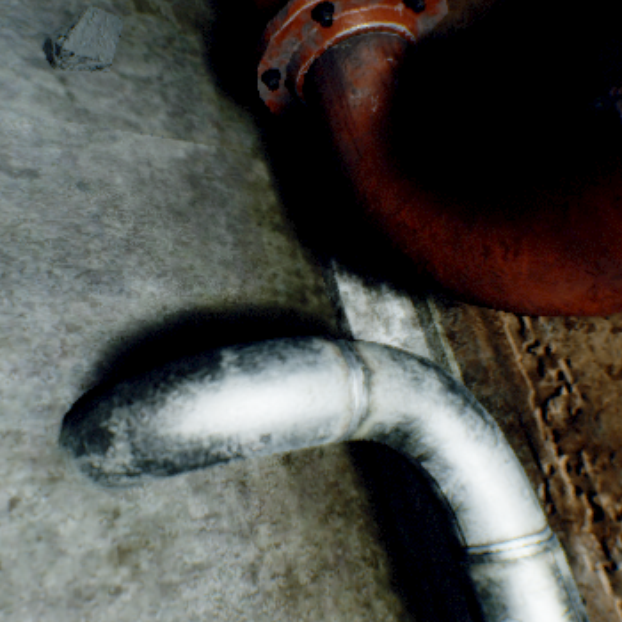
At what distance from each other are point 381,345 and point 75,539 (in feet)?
1.62

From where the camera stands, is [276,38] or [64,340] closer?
[64,340]

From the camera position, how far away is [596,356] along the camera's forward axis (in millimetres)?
912

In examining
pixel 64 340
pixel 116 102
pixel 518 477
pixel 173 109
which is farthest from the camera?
pixel 173 109

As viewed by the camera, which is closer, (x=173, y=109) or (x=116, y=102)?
(x=116, y=102)

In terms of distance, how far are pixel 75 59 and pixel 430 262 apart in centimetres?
75

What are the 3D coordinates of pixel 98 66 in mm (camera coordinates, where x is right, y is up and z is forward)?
(-423, 488, 1040)

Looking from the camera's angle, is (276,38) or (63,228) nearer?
(63,228)

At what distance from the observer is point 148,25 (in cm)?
119

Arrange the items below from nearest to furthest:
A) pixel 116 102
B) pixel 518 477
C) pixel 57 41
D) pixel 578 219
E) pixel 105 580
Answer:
pixel 578 219
pixel 105 580
pixel 518 477
pixel 57 41
pixel 116 102

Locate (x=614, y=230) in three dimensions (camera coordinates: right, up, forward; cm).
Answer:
(33, 10, 68)

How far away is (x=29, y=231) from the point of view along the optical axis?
85cm

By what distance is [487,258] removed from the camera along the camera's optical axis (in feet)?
2.62

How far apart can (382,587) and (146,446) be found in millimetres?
542

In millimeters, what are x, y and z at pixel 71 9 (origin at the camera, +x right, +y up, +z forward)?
(-498, 630, 1071)

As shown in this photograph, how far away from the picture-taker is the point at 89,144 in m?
0.98

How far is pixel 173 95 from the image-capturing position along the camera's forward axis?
1155mm

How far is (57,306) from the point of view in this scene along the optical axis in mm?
838

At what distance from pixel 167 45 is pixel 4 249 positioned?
0.66 metres

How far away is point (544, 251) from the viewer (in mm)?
741

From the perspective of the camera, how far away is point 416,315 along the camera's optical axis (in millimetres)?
1131

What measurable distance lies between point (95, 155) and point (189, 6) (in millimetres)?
573

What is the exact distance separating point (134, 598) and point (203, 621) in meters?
0.11
